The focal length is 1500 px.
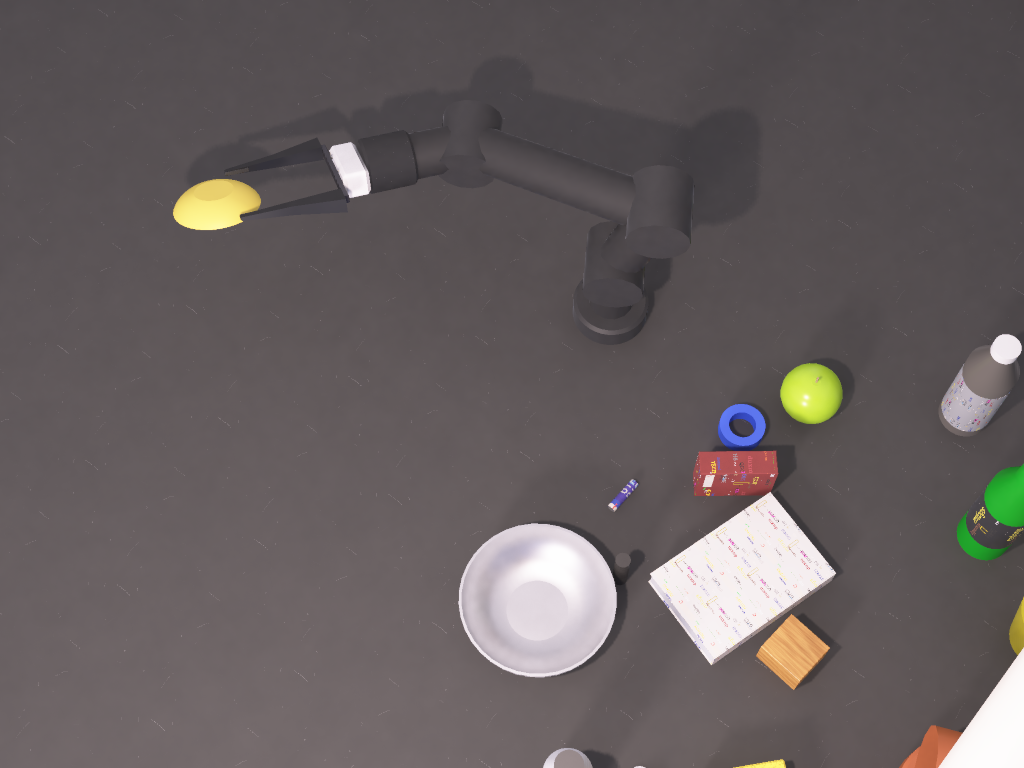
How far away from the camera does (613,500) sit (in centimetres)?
173.5

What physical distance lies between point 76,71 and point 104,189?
19.5 centimetres

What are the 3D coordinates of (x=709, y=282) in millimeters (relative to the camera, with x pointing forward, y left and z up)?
(1864, -246, 126)

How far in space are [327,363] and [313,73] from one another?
0.432 m

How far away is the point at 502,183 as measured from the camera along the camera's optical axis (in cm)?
192.8

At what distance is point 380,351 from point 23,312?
0.448 m

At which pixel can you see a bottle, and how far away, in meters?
(981,386), 1.661 meters

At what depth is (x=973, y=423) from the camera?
1739 millimetres

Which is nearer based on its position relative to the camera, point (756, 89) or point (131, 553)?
point (131, 553)

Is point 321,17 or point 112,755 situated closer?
point 112,755

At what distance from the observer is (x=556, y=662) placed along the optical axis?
164.7 centimetres

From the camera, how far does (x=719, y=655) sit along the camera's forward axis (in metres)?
1.638

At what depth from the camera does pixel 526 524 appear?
5.510ft

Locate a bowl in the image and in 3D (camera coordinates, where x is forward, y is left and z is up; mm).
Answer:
[215,204], at (1654, 328, 198)

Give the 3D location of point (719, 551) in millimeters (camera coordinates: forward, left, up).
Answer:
(1687, -234, -189)

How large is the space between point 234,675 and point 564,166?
2.206ft

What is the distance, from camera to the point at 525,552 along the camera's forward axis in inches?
66.97

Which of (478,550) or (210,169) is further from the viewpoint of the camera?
(210,169)

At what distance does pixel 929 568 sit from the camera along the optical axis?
170.7 centimetres
